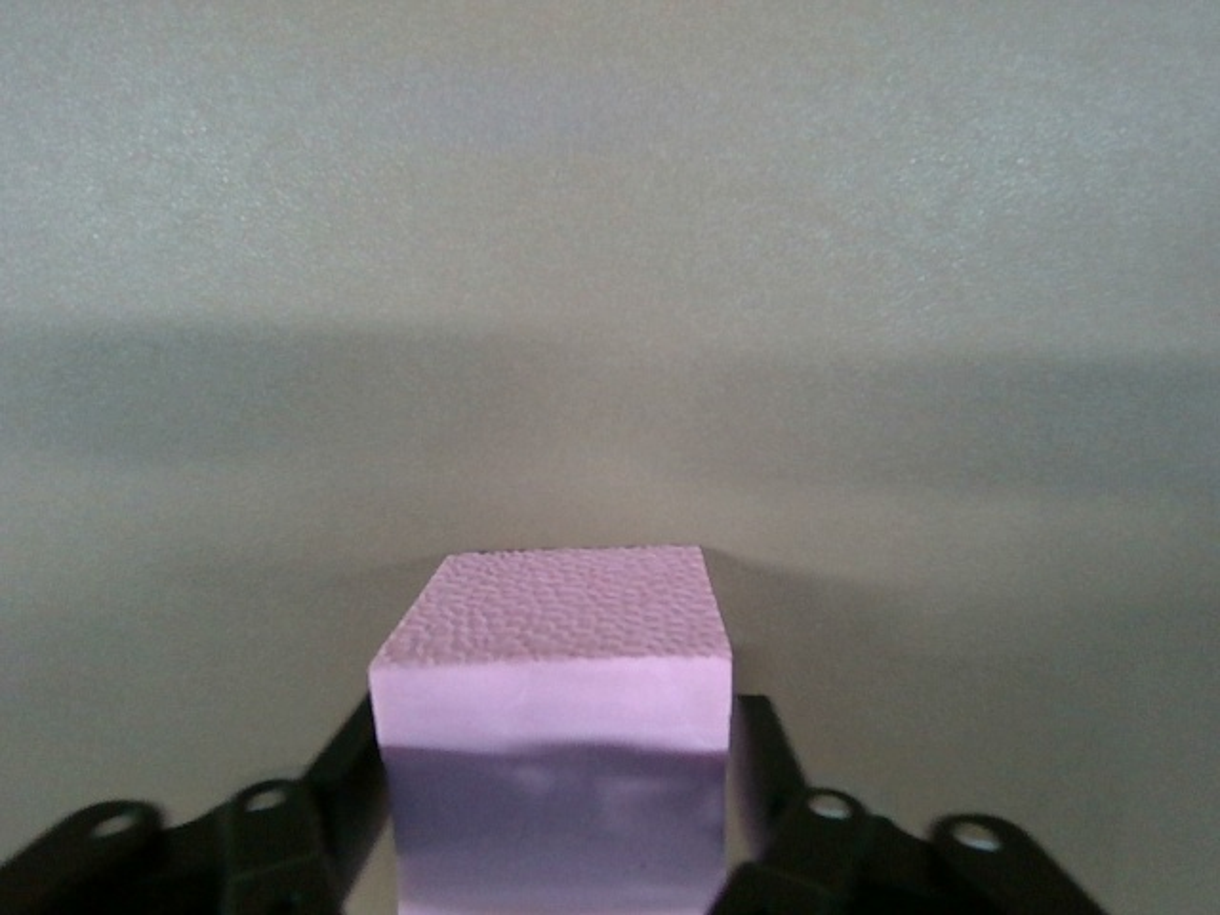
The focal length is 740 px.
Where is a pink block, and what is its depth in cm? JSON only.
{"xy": [553, 685], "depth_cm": 11.9}
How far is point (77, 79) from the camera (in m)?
0.153
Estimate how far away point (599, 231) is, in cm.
15.8
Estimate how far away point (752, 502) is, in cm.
17.1
